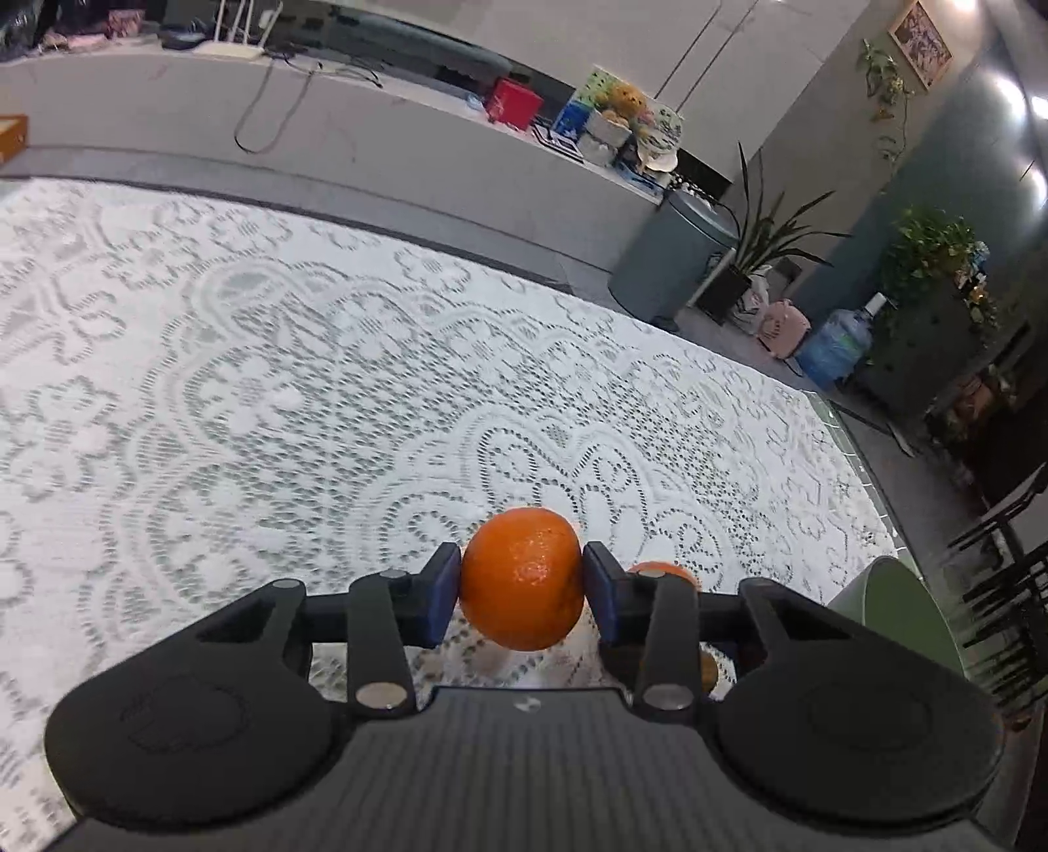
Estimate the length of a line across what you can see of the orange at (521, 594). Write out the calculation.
Physical size ≈ 4.4 cm
Edge pixels: (521, 508), (521, 650)
Apparent size = 650 − 508 = 142 px
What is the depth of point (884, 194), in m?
1.645
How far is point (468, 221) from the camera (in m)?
1.356
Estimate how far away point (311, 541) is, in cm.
17.9
